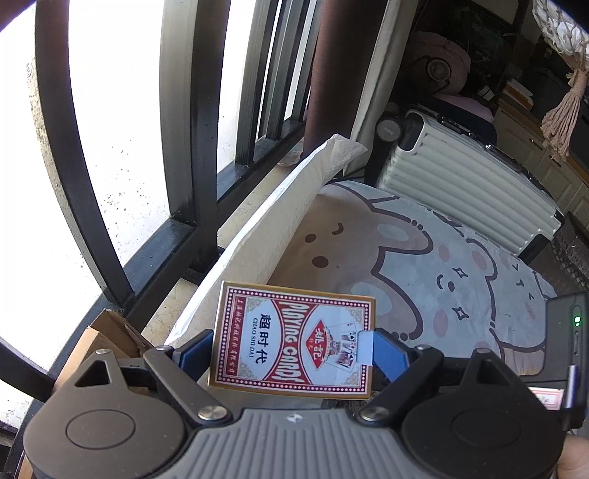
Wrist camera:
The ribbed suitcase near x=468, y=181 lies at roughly 18 inches from the camera.
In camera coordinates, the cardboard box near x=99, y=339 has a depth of 7 inches.
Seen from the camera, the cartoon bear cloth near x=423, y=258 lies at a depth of 18 inches.
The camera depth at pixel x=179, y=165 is 10 inches.
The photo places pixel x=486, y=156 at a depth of 16 inches.
